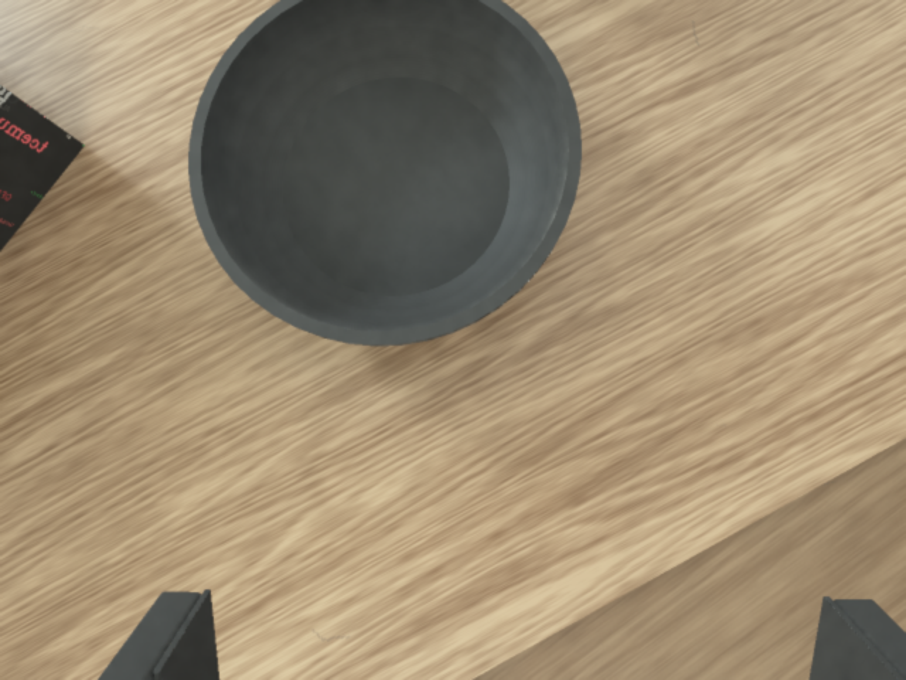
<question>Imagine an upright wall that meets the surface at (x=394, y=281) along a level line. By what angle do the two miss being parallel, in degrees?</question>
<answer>Around 90°.</answer>
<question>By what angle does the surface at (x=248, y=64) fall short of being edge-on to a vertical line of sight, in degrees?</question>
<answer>Around 8°.</answer>
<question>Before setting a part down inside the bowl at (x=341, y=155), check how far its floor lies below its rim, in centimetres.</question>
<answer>Around 2.7 cm.</answer>
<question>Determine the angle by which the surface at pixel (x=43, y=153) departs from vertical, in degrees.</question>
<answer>Around 0°.</answer>
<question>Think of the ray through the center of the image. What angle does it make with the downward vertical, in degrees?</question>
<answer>Around 8°.</answer>
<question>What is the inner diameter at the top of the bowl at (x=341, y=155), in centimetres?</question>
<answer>Around 10.9 cm.</answer>
